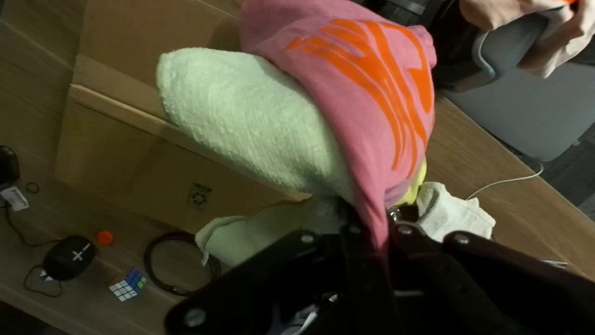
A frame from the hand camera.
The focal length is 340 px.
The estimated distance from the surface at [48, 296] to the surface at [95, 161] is 29.3 inches.
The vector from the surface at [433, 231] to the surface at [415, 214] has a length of 2.3 inches.
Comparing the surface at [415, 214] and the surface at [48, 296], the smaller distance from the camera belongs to the surface at [415, 214].
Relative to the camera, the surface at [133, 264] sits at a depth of 37.6 inches.
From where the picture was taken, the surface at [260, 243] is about 7.0 inches away.
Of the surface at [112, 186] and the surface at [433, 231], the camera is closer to the surface at [112, 186].
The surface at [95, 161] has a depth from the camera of 21.3 inches.
